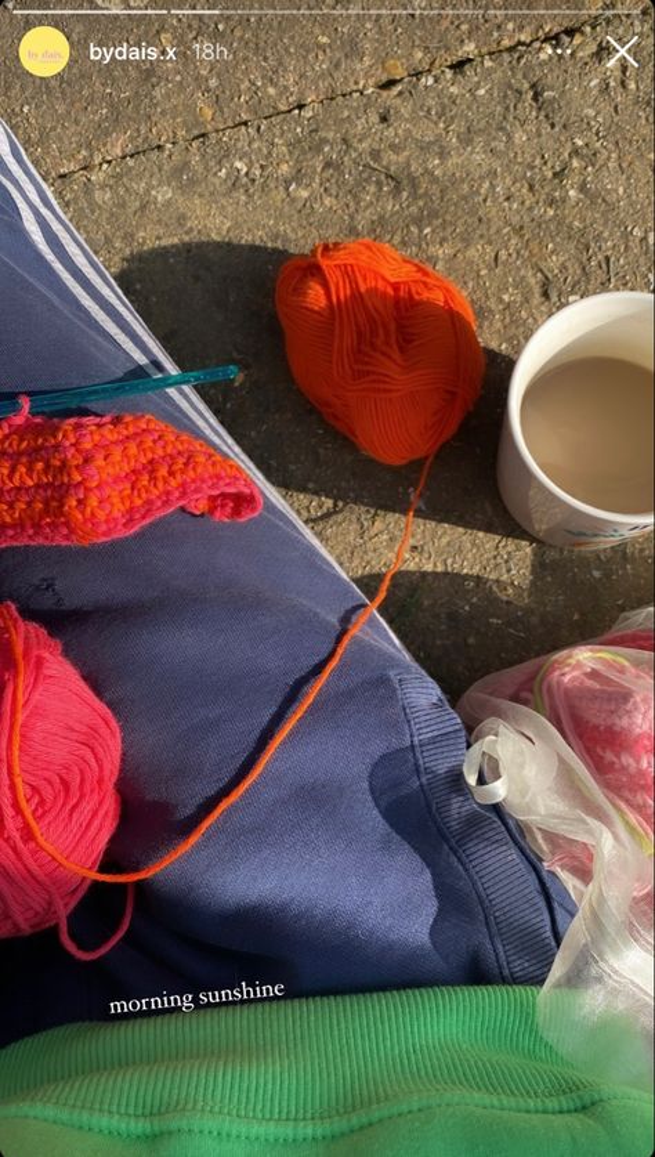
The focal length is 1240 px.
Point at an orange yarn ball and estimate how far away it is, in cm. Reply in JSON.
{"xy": [380, 346], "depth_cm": 58.7}
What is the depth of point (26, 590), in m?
0.529
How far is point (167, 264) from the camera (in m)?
0.657
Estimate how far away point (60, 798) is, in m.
0.477
